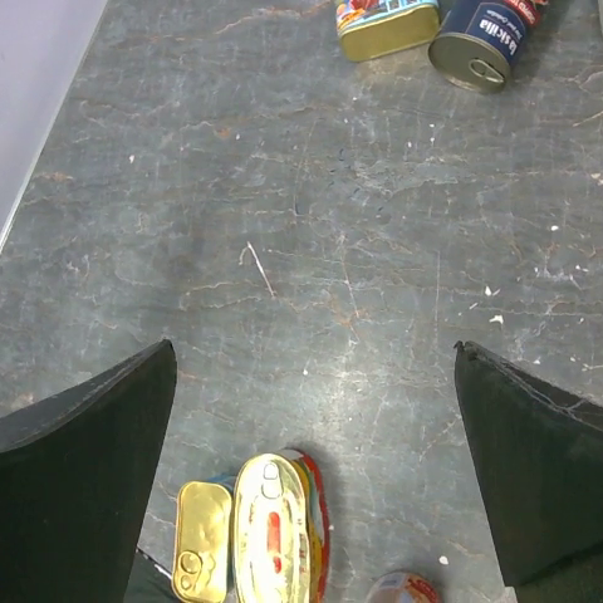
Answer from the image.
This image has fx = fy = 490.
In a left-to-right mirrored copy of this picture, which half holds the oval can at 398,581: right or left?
left
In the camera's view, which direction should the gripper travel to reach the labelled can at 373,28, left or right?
right
